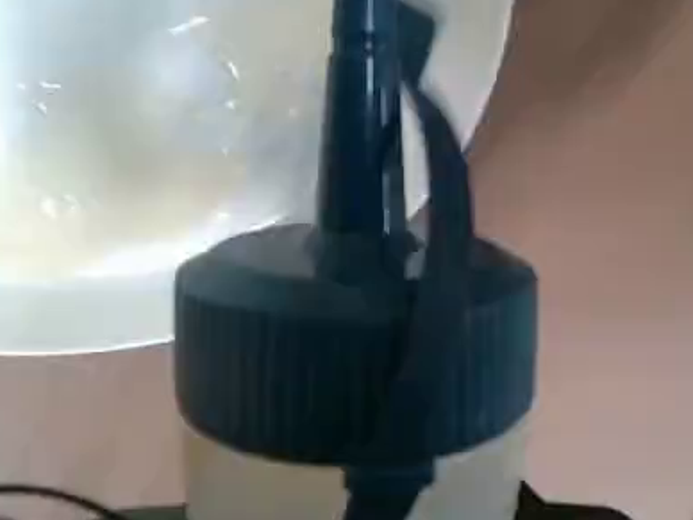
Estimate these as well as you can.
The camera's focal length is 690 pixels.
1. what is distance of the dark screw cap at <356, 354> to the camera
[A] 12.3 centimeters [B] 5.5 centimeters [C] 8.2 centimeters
C
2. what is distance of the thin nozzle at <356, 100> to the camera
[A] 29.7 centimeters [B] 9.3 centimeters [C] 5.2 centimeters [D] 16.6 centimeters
B
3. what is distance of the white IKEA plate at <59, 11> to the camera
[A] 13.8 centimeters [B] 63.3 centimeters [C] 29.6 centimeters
A
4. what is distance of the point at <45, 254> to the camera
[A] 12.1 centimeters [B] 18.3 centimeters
B
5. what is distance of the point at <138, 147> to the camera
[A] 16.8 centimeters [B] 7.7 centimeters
A
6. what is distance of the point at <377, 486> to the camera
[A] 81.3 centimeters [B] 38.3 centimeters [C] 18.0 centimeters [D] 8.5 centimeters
D
